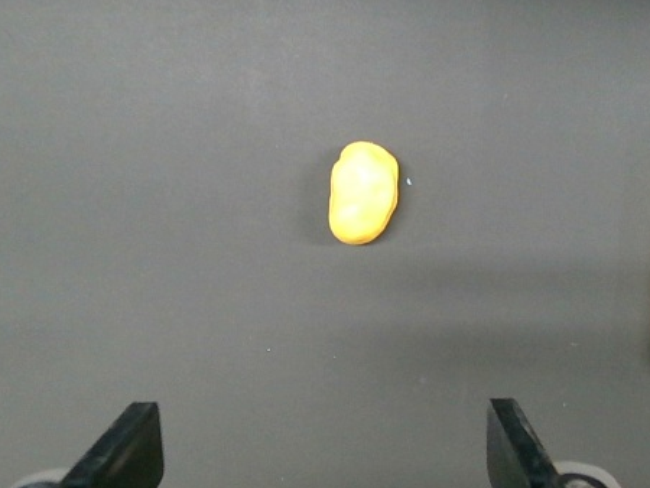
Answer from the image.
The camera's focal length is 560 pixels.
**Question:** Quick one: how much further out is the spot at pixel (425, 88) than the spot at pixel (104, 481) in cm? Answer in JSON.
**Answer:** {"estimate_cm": 39.4}

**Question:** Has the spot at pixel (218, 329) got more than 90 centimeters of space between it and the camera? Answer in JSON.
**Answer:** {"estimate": false}

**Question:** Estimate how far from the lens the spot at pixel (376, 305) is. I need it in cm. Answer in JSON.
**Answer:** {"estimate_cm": 56.2}

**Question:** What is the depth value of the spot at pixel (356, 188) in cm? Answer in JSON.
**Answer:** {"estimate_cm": 48.9}

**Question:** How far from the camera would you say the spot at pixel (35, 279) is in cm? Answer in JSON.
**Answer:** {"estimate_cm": 58.7}

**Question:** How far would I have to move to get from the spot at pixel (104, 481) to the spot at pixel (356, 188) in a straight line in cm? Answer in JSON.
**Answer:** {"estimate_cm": 38.7}

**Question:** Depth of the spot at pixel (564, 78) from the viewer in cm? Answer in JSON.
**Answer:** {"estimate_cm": 50.4}

